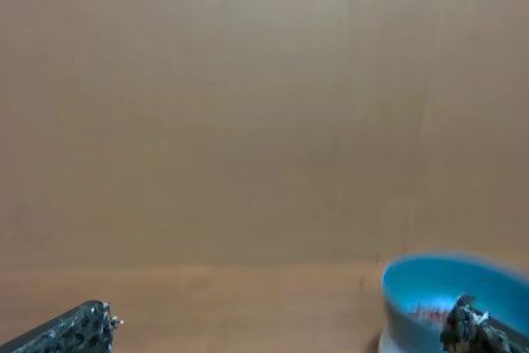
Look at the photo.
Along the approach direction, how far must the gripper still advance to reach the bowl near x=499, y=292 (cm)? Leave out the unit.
24.7
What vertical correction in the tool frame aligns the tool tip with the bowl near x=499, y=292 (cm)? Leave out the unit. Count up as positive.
-20.8
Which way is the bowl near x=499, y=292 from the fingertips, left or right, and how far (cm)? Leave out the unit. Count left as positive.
-25.1
